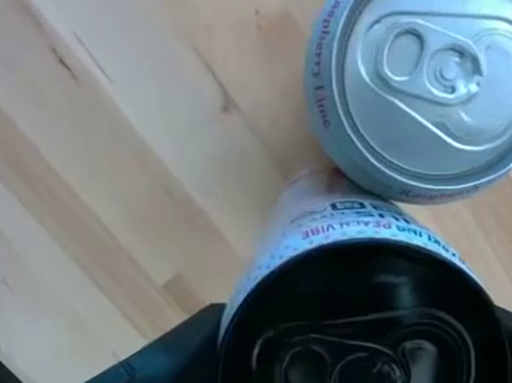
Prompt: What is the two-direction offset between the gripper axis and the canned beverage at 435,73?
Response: Right by 1.5 centimetres, then up by 5.6 centimetres

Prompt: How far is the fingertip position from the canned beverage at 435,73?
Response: Roughly 6.0 centimetres

